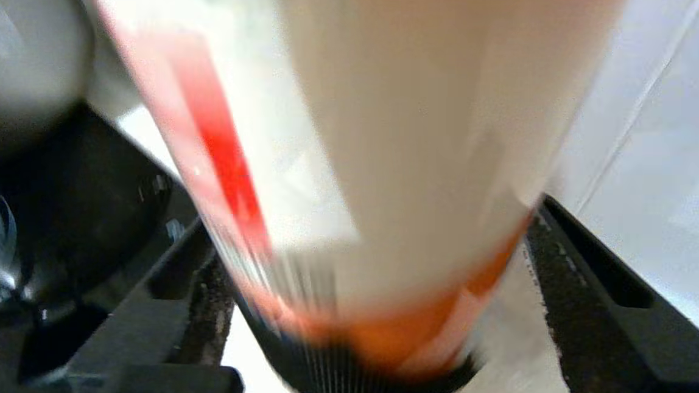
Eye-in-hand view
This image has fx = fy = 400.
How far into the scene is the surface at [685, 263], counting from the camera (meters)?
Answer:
About 0.145 m from the camera.
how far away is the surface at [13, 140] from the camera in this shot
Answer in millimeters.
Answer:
264 mm.
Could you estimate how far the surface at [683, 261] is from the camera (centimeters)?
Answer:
The surface at [683, 261] sits about 14.5 cm away.
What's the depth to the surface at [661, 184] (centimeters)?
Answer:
I'd say 14.1 cm.
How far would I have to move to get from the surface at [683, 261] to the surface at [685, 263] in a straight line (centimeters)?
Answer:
About 0.1 cm.
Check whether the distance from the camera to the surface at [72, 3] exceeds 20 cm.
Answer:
yes
